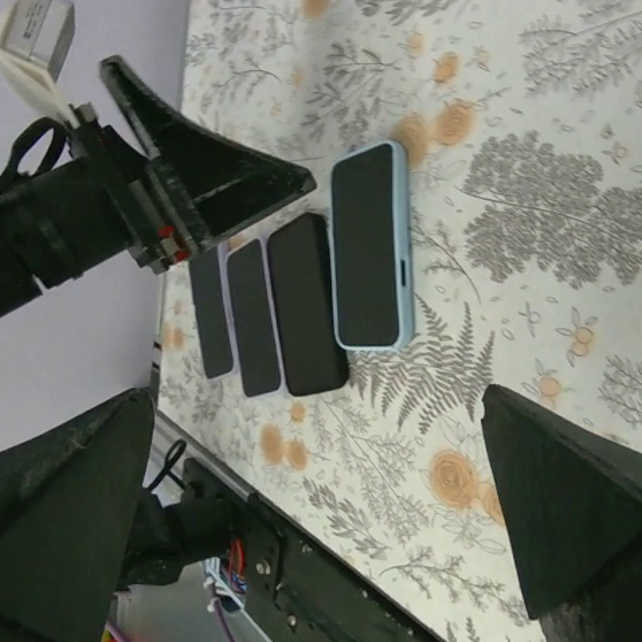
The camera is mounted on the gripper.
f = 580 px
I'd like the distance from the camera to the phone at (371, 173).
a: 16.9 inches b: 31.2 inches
a
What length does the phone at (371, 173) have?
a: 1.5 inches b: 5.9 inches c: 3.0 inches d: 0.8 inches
b
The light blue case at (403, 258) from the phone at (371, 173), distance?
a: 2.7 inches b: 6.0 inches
a
